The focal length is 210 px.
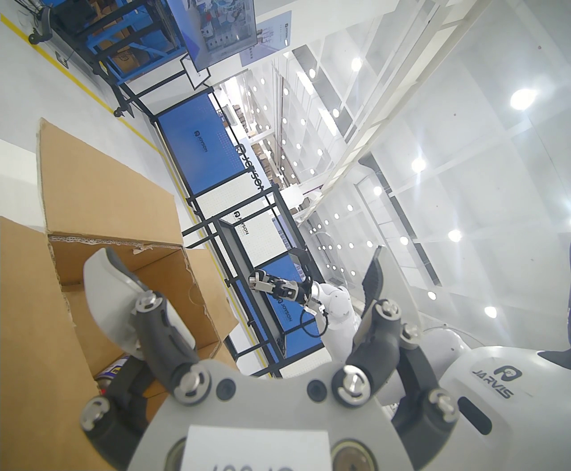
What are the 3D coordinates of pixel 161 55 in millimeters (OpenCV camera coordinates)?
(-1374, -2262, 2483)

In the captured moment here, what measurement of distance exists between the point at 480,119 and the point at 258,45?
3464 millimetres

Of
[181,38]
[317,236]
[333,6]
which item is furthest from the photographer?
[317,236]

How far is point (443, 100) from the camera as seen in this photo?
10.710 feet

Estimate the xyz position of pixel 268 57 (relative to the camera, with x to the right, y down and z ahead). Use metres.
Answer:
(-0.067, -2.836, 3.217)

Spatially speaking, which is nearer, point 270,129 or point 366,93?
point 366,93

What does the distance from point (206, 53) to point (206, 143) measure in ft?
3.917

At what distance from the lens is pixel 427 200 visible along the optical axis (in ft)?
13.816

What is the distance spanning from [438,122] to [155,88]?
448.0 centimetres

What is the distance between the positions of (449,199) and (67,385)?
201.83 inches

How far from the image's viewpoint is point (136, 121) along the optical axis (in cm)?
273.6

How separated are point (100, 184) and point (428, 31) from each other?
4463mm

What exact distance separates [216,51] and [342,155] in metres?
3.278

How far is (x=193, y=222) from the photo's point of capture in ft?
10.290

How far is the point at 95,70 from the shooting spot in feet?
6.521

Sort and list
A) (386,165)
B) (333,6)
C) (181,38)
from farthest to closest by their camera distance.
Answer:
(386,165)
(333,6)
(181,38)

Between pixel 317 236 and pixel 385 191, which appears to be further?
pixel 317 236

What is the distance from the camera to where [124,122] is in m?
2.371

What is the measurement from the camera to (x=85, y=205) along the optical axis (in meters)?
0.240

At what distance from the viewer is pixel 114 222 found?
28.2 cm

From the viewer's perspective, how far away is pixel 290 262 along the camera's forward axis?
3.138 metres

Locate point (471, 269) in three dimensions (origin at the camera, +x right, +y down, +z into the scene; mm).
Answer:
(3887, 593, 3989)

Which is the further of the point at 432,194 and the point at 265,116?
the point at 265,116
